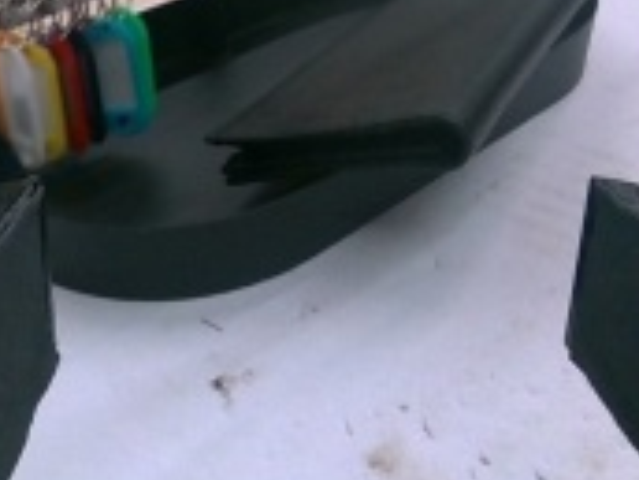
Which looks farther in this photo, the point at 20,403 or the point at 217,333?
the point at 217,333

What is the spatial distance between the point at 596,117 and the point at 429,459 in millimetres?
190

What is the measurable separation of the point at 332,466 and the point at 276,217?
0.080 m

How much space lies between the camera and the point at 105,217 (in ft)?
0.959

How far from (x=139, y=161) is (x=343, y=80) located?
9.1cm

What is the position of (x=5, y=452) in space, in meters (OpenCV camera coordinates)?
(-0.035, 0.023, 0.086)

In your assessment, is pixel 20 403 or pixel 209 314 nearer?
pixel 20 403

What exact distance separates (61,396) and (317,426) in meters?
0.074

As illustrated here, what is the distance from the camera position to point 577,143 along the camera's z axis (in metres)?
0.330

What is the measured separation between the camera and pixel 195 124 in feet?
1.130

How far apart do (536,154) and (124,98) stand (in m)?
0.160

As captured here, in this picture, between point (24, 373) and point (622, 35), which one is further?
point (622, 35)

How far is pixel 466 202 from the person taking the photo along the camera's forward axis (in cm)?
30.0

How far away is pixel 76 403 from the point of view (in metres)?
0.227

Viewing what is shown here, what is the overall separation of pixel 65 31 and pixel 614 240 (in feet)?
0.734

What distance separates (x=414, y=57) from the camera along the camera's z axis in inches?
11.48

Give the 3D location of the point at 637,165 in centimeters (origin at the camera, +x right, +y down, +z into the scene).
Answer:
(11.9, -2.8, 31.7)

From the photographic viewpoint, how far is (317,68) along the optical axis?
31.5 centimetres

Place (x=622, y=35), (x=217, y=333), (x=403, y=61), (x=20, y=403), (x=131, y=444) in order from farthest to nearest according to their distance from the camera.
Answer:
1. (x=622, y=35)
2. (x=403, y=61)
3. (x=217, y=333)
4. (x=131, y=444)
5. (x=20, y=403)

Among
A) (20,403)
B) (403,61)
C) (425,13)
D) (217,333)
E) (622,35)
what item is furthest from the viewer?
(622,35)

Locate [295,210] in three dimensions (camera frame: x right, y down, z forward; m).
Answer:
(-0.008, -0.010, 0.257)

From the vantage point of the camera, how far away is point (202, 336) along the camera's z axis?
247 mm

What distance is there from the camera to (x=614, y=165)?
31.7cm
